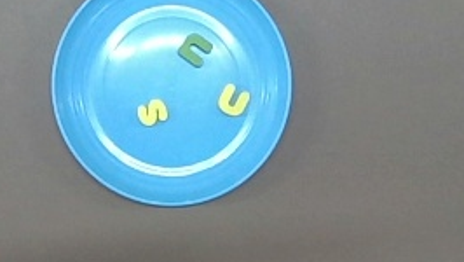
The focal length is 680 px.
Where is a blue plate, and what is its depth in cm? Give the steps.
Location: (171, 65)
Edges: (53, 85), (290, 85)
Size in pixels = 290 − 53 = 237 px
Physical size ≈ 19.7 cm
Depth = focal length × physical size / size in pixels = 680 × 19.7 / 237 = 56.5 cm
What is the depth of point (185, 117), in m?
0.578
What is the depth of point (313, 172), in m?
0.590
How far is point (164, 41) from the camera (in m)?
0.570
